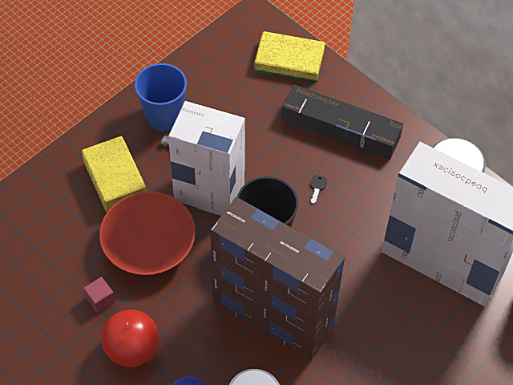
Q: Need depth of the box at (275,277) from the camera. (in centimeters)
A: 139
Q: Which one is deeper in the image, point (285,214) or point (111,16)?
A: point (111,16)
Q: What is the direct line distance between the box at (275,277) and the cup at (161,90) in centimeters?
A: 45
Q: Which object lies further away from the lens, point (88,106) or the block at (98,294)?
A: point (88,106)
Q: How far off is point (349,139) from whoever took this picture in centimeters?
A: 169
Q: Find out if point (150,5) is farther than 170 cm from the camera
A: yes
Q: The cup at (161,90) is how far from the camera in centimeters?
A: 172
